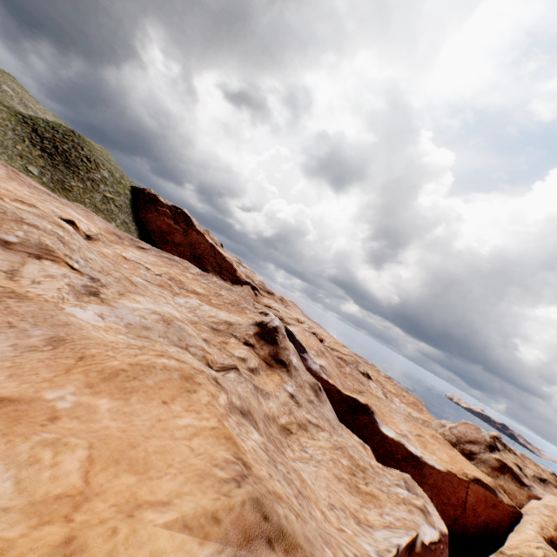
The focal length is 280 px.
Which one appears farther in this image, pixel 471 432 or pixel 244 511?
pixel 471 432

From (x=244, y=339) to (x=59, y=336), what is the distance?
1329 centimetres

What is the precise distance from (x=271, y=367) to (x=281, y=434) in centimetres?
610

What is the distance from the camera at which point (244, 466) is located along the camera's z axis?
6.14 m

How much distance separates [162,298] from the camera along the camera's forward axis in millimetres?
20266

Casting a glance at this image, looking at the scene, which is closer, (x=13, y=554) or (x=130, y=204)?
(x=13, y=554)

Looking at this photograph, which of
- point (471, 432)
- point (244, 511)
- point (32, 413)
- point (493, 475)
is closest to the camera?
point (244, 511)

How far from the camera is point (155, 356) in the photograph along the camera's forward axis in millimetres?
8945

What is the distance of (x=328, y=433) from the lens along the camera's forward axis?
16.5 meters

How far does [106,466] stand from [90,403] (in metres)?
1.75

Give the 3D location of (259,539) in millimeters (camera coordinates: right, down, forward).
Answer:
(-328, 4563, 4875)

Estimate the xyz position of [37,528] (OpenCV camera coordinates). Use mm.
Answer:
(-3242, 3371, 3752)

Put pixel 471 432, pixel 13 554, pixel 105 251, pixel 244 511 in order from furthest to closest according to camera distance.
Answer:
pixel 471 432 → pixel 105 251 → pixel 244 511 → pixel 13 554

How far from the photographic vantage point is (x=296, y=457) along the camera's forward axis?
1202cm

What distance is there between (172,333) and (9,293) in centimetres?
631

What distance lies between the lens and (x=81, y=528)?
3883 mm

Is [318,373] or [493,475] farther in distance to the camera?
[493,475]

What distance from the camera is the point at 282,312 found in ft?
171

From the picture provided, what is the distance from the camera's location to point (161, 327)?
45.0 feet

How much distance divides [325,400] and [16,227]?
22.0 meters

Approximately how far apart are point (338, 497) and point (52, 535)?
917 centimetres

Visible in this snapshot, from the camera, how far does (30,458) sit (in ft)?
15.4

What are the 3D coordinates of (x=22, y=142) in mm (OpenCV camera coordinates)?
(-31895, -16949, 34656)
